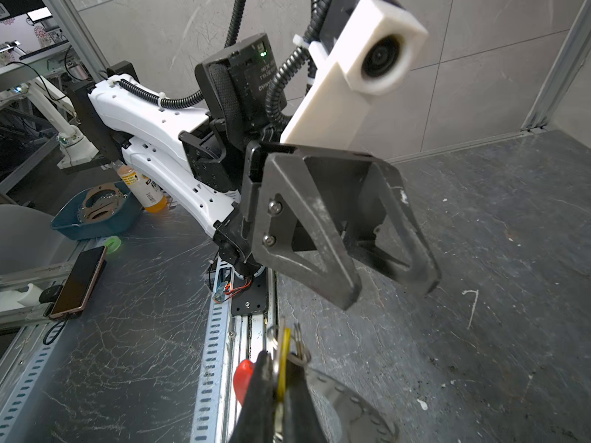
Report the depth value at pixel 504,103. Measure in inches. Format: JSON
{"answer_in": 27}
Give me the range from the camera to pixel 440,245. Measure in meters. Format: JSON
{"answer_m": 0.49}
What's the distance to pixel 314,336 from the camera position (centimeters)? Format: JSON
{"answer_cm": 42}
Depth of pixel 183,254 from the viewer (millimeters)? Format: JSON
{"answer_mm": 580}
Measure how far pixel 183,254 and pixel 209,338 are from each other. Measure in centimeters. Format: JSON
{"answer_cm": 22}
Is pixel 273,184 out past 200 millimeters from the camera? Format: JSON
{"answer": false}
